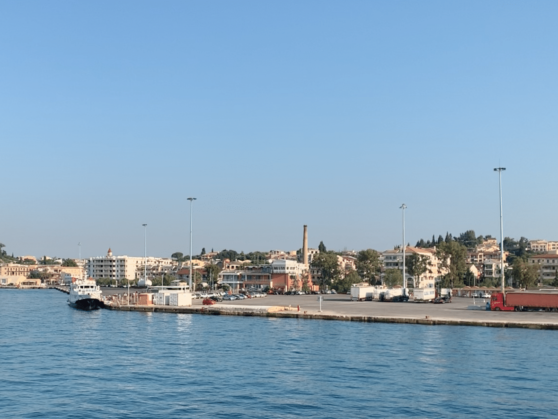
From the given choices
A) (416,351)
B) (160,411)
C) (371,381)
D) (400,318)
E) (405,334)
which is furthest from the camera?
(400,318)

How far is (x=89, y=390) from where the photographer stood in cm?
3096

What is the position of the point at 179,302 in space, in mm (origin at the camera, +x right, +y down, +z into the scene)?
(-11784, 10927, 79547)

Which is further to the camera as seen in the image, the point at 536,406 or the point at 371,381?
the point at 371,381

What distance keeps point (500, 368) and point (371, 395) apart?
1082 centimetres

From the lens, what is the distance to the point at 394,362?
38.7m

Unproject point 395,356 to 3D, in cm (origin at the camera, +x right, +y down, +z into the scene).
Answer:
(711, 891, 4108)

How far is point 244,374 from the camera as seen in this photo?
35.2m

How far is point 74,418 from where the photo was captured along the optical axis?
25650 mm

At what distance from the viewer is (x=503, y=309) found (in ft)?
234

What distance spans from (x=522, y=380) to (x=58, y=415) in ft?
71.6

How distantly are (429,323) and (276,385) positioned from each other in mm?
31219

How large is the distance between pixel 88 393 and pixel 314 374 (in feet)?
37.8

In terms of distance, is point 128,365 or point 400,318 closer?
point 128,365

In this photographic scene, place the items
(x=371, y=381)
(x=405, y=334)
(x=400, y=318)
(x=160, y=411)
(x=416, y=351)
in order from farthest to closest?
(x=400, y=318), (x=405, y=334), (x=416, y=351), (x=371, y=381), (x=160, y=411)

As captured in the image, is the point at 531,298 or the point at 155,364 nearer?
the point at 155,364

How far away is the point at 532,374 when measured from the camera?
35150 mm

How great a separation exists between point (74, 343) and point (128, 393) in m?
19.1

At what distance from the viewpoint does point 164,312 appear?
76.5m

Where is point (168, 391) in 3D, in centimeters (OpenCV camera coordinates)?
(-502, 829, 3068)

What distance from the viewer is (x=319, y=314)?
221ft

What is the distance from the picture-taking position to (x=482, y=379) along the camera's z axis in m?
33.5

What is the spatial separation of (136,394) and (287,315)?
131ft
